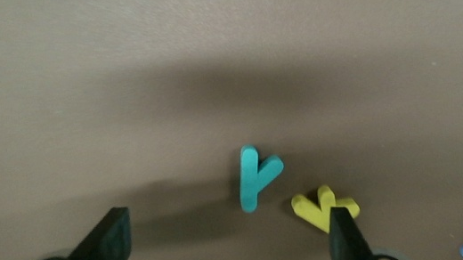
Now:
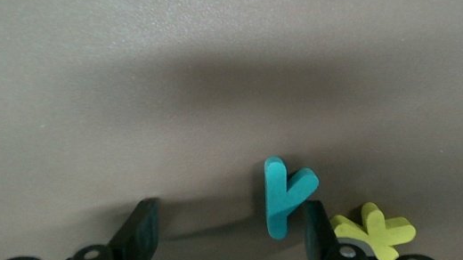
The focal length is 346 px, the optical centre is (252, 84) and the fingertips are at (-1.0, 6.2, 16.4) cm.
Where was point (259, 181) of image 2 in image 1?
[235, 163]
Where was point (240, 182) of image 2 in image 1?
[220, 164]
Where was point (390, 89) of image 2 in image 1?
[344, 95]
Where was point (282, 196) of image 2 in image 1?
[254, 177]
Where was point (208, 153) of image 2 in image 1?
[195, 140]
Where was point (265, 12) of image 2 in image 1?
[247, 28]
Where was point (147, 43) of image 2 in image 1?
[150, 48]
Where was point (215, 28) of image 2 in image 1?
[205, 38]
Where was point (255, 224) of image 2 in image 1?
[230, 198]
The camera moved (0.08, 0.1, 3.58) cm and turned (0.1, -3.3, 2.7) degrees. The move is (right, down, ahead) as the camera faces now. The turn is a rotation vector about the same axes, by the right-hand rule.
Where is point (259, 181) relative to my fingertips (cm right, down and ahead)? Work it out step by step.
Same point in image 1: (235, 163)
Lens distortion: small
Without the rotation = (235, 163) rotated by (-0.1, 3.3, -2.7) degrees = (259, 164)
Shift in y = 164 - 181 = -17 px
Pixels from centre = 164 - 84 = 80 px
Depth = (focal length × move down - pixels from centre × move ahead) / shift = (346 × 0.1 - 80 × 3.58) / (-17) = (34.6 - 286.4) / (-17) = -251.8 / (-17) = 14.8 cm
Right of the camera = (x - centre x) × depth / focal length = (259 - 252) × 14.8 / 346 = 0.3 cm
Down from the camera = (y - centre y) × depth / focal length = (181 - 84) × 14.8 / 346 = 4.1 cm
Offset = (right, down, depth) - fingertips = (0.3, 4.1, 14.8) - (-1.0, 6.2, 16.4) = (1.3, -2.1, -1.6) cm
Between the fingers? no
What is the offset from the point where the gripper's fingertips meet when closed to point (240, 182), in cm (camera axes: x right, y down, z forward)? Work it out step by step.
Same point in image 1: (220, 164)
Lens distortion: small
Without the rotation = (220, 164) rotated by (-0.1, 3.3, -2.7) degrees = (244, 165)
Shift in y = 165 - 182 = -17 px
Pixels from centre = 165 - 84 = 81 px
Depth = (focal length × move down - pixels from centre × move ahead) / shift = (346 × 0.1 - 81 × 3.58) / (-17) = (34.6 - 289.98) / (-17) = -255.38 / (-17) = 15.0 cm
Right of the camera = (x - centre x) × depth / focal length = (240 - 252) × 15.0 / 346 = -0.5 cm
Down from the camera = (y - centre y) × depth / focal length = (182 - 84) × 15.0 / 346 = 4.2 cm
Offset = (right, down, depth) - fingertips = (-0.5, 4.2, 15.0) - (-1.0, 6.2, 16.4) = (0.5, -2.0, -1.4) cm
Between the fingers? no
